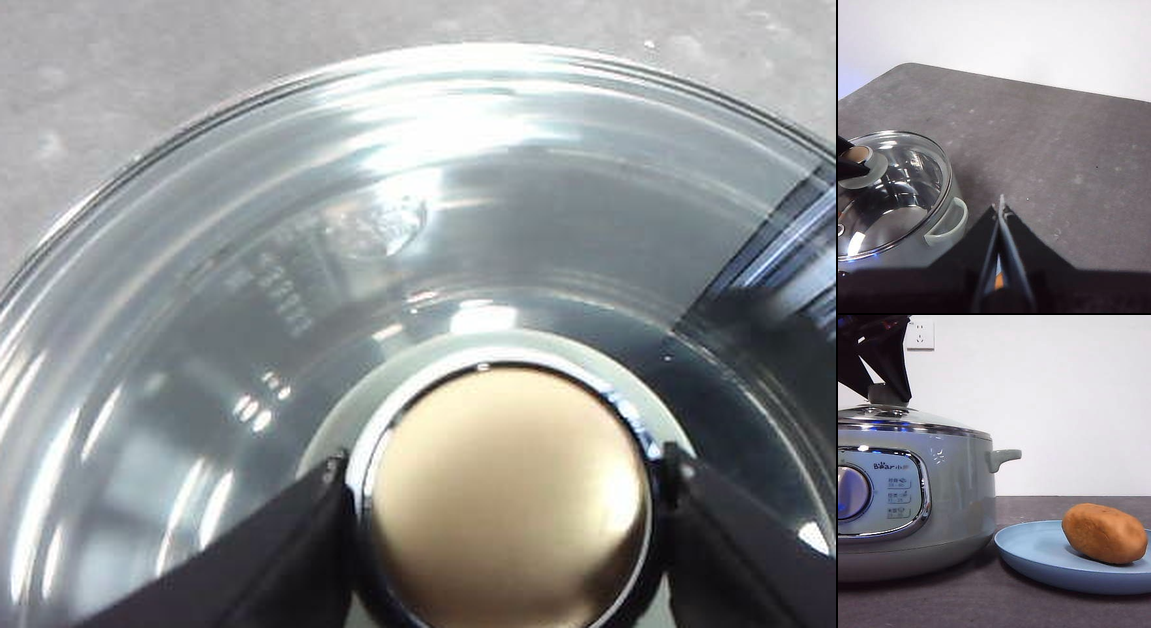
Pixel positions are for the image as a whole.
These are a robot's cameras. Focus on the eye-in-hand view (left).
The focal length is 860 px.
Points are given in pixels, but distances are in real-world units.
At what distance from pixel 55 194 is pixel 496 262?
0.244 m

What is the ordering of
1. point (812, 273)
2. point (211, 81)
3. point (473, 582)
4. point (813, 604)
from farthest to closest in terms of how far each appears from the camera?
1. point (211, 81)
2. point (812, 273)
3. point (473, 582)
4. point (813, 604)

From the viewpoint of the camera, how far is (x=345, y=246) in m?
0.206

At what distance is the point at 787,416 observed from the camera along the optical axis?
196 mm

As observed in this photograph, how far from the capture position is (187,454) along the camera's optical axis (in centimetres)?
20.7

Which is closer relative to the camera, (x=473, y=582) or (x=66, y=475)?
(x=473, y=582)

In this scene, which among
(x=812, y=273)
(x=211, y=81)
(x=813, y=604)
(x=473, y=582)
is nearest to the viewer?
(x=813, y=604)

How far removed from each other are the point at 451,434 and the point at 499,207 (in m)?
0.101

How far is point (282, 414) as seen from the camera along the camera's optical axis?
21.2cm

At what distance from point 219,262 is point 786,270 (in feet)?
0.424

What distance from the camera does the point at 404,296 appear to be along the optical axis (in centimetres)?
21.1

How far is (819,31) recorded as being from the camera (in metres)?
0.376

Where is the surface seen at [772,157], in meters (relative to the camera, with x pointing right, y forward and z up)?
(0.081, 0.190, 0.036)

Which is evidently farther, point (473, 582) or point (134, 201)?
point (134, 201)

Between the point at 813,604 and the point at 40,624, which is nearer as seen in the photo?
the point at 813,604

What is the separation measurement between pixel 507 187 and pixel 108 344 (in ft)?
0.311

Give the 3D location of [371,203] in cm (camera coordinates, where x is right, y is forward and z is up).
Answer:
(-1.1, 20.3, 2.6)

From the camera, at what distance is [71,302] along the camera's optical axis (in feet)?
0.619

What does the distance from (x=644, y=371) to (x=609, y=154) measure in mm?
52

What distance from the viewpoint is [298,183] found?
19.9 cm

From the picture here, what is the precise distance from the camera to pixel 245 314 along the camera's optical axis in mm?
205

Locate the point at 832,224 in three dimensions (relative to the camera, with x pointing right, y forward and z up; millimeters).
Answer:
(93, 186, 20)

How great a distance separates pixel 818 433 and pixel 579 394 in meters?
0.108
